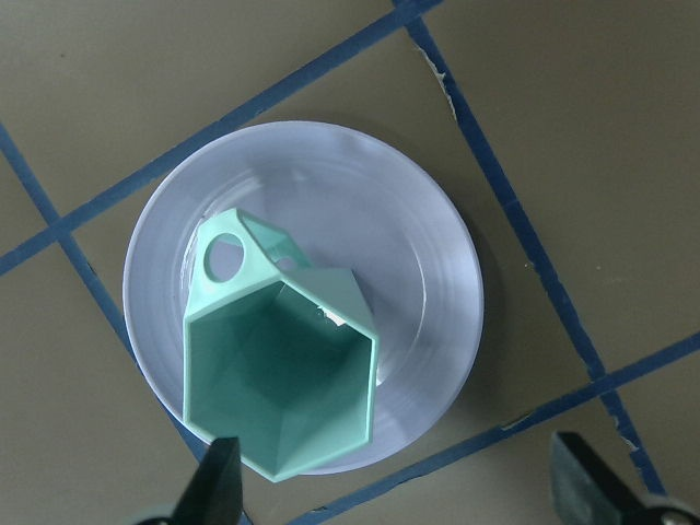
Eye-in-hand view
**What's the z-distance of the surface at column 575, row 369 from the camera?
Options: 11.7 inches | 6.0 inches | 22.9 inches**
11.7 inches

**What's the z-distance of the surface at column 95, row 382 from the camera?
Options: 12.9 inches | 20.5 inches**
12.9 inches

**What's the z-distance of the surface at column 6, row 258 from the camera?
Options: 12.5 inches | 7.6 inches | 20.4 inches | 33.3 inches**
12.5 inches

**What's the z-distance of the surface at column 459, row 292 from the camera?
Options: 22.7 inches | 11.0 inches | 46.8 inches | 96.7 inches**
11.0 inches

